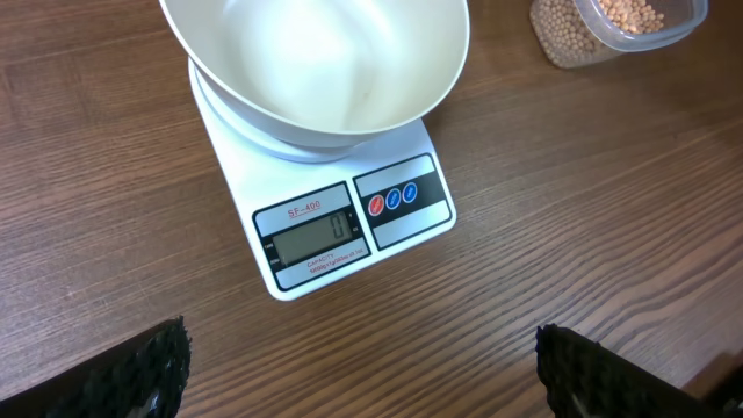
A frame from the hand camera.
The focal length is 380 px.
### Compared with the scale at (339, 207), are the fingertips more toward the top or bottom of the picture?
bottom

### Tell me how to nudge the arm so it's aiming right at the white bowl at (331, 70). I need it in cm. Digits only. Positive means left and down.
2.8, -4.4

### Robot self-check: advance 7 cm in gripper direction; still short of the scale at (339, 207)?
yes

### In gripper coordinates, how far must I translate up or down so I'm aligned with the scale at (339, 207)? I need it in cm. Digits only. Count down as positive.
4.1

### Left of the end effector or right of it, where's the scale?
left

